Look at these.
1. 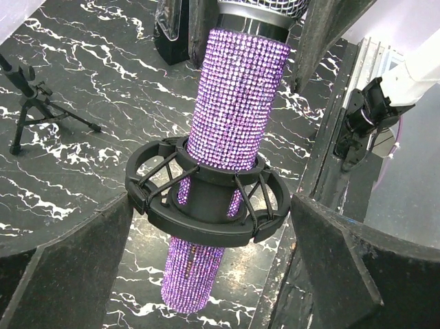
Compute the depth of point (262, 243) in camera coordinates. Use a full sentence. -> Point (262, 243) is at a depth of 20.4 in.
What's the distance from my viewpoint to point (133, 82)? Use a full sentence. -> Point (133, 82) sits 23.1 in from the camera.
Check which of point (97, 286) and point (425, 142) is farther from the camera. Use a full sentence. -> Of point (97, 286) and point (425, 142), the one sitting further away is point (425, 142).
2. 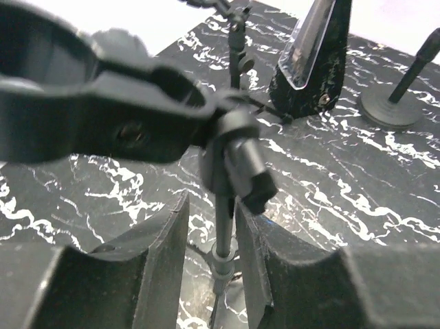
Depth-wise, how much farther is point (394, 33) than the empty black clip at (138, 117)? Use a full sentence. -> The depth of point (394, 33) minus the depth of the empty black clip at (138, 117) comes out to 20.8 in.
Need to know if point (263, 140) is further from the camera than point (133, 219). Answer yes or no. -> yes
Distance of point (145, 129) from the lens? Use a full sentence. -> From the look of it, point (145, 129) is 2.5 in from the camera.
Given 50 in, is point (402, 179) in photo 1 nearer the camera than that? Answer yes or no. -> yes
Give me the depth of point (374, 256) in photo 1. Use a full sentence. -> From where the picture was taken, point (374, 256) in photo 1 is about 2.9 in away.
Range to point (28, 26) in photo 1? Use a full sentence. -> Looking through the camera, point (28, 26) in photo 1 is about 23.3 in away.
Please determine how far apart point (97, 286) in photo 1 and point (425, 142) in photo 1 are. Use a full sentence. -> The estimated distance from point (425, 142) in photo 1 to point (97, 286) in photo 1 is 31.3 in.
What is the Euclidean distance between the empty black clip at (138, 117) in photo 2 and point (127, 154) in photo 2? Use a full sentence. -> The 3D distance between the empty black clip at (138, 117) in photo 2 and point (127, 154) in photo 2 comes to 0.4 in.
